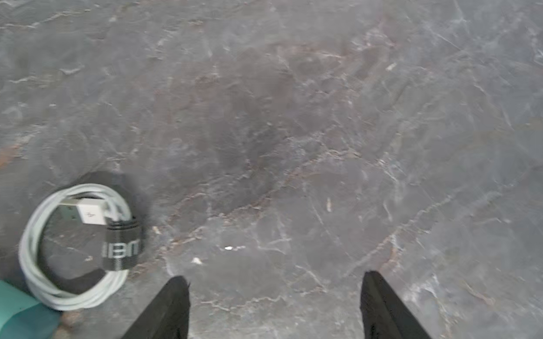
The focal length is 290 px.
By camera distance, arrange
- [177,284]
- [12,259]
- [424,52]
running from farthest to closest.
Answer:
[424,52], [12,259], [177,284]

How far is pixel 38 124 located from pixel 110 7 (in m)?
0.088

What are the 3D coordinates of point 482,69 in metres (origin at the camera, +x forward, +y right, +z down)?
(0.202, 0.151, -0.067)

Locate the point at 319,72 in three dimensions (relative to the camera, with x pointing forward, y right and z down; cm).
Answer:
(19.7, 3.4, -6.4)

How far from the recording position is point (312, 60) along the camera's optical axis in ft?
0.648

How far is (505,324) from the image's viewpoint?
0.185 metres

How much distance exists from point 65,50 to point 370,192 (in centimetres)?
22.4

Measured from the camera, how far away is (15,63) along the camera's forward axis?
0.622 feet

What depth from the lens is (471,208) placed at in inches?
7.53

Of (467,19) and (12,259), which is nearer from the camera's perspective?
(12,259)

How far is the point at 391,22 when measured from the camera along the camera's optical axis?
20.3cm

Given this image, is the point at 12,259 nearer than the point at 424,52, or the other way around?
the point at 12,259

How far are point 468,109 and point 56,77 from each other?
0.921 ft

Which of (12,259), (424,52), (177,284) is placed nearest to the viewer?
(177,284)

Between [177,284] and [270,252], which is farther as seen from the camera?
[270,252]

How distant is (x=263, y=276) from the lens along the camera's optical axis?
18.3 cm

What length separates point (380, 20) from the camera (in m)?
0.203

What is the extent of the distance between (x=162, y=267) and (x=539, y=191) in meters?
0.245

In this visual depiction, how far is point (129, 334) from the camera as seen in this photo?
0.074 meters

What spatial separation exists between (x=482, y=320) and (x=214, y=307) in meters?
0.160

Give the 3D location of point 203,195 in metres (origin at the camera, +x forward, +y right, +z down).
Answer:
(0.186, -0.043, 0.014)

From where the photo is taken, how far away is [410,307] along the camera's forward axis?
184mm

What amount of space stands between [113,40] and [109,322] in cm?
16.6
